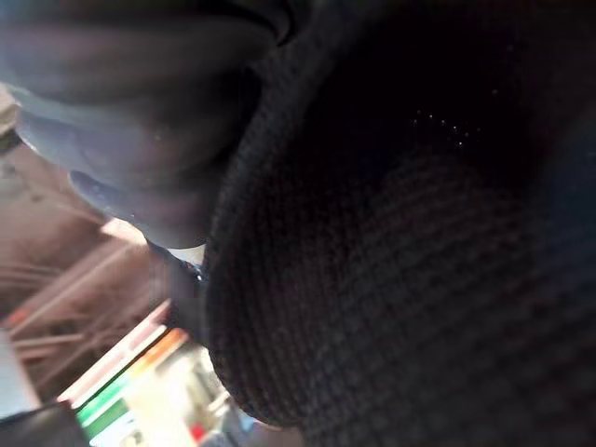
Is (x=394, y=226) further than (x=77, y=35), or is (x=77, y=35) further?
(x=394, y=226)

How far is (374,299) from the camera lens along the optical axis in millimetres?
59

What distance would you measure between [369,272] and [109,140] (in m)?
0.055

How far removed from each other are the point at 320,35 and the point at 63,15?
5.6cm

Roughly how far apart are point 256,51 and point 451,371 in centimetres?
6.8

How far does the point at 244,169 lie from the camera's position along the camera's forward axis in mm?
72

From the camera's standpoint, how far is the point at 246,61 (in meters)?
0.062

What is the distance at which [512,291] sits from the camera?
49 mm

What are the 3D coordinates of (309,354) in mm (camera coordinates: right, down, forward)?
(6, 26, 67)

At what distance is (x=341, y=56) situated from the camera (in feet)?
0.257

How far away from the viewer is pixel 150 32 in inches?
1.58

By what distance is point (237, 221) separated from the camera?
70 mm

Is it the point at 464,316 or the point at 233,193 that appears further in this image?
the point at 233,193

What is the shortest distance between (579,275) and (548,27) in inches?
2.24

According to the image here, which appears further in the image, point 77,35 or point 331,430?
point 331,430

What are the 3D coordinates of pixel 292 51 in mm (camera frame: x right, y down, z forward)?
(2, -50, 79)

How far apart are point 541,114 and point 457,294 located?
4.9cm

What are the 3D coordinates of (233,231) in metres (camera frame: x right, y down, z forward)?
(-0.012, -0.002, 0.071)

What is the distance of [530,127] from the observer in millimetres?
64

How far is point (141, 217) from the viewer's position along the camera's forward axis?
2.45 inches
